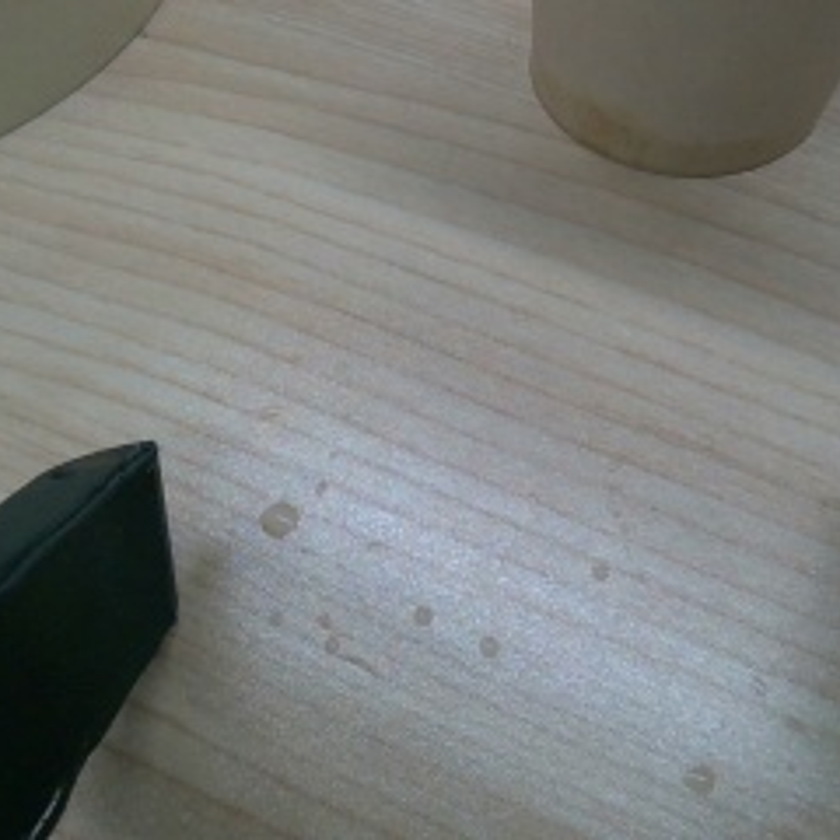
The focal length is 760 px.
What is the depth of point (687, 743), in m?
0.09
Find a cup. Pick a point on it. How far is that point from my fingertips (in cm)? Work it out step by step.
Where the fingertips would meet: at (530, 477), depth ≈ 11.2 cm
Cup: at (687, 85), depth ≈ 11.4 cm
Forward = object depth − fingertip depth = 11.4 − 11.2 = 0.2 cm
Right of the fingertips ≈ 2.4 cm
Down from the fingertips ≈ -5.9 cm
Total distance = √(forward² + right² + down²) = √(0.2² + 2.4² + (-5.9)²) = 6.4 cm
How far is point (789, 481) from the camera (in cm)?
10.7
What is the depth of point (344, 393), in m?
0.11
